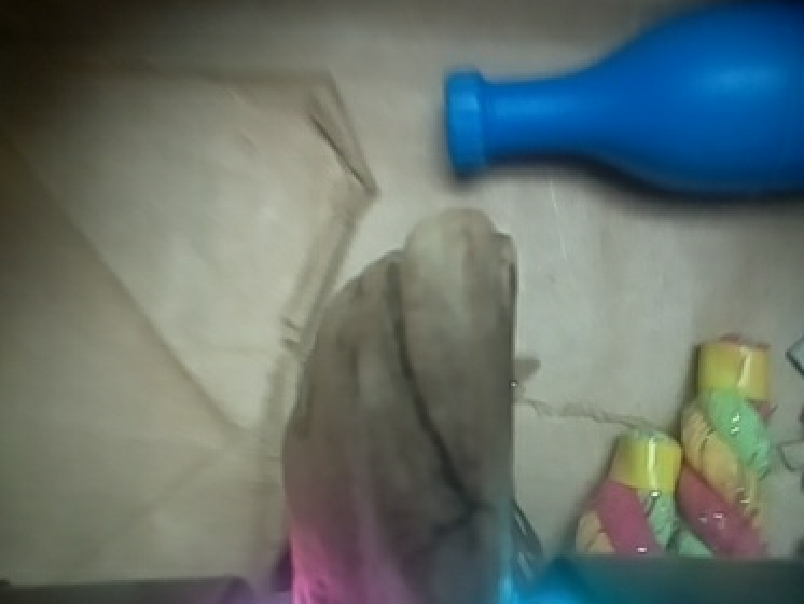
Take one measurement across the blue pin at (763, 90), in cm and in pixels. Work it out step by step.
Real size ≈ 3.4 cm
Opposite edges: (763, 3), (763, 195)
Size in the image = 195 - 3 = 192 px
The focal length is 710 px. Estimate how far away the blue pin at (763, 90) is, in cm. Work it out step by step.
Distance from the camera = focal length × real size / size in the image = 710 × 3.4 / 192 = 12.6 cm
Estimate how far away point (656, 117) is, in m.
0.12
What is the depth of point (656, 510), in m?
0.14
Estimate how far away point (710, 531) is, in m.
0.14
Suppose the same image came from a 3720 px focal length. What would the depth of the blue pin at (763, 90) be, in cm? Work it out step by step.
Distance from the camera = focal length × real size / size in the image = 3720 × 3.4 / 192 = 65.9 cm
